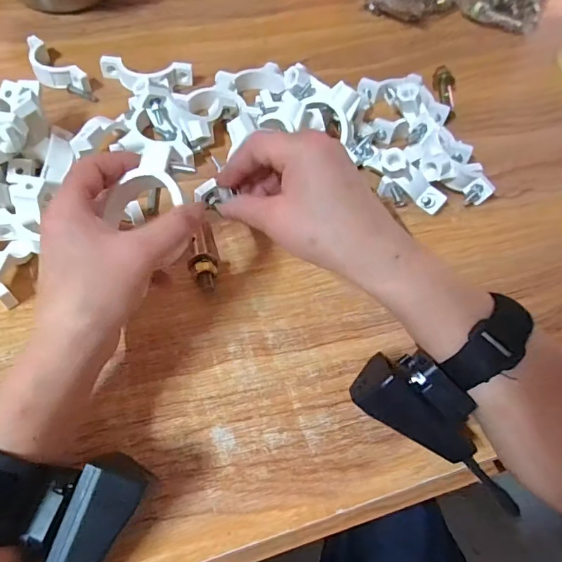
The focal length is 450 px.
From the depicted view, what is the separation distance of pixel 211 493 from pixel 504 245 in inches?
11.69

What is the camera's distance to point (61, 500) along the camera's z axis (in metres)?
0.191

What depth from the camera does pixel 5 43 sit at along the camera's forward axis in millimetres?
481

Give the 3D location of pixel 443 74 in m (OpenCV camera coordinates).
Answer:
(0.160, -0.203, 0.479)

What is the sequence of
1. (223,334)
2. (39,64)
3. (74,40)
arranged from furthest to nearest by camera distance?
(74,40), (39,64), (223,334)

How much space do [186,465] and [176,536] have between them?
0.037 meters

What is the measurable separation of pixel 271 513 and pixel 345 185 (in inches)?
7.25

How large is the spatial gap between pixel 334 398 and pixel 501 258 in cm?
18.8

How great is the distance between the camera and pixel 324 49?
1.707 feet

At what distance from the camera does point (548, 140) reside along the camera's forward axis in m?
0.463

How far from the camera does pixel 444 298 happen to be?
24.1 cm

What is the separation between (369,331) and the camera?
0.314 meters

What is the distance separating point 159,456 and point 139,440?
0.052ft

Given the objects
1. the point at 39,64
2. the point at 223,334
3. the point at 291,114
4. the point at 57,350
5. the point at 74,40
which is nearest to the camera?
the point at 57,350

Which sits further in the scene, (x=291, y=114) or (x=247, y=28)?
(x=247, y=28)

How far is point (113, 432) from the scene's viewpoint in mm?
254

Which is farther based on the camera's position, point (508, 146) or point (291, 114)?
point (508, 146)

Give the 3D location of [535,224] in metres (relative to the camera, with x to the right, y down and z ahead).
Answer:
(0.210, -0.044, 0.394)

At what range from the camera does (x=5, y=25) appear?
493mm

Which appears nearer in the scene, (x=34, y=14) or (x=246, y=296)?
(x=246, y=296)

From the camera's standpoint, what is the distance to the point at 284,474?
0.253m

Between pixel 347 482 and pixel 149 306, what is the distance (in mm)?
174

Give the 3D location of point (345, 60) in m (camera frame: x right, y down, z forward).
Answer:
(0.068, -0.237, 0.513)
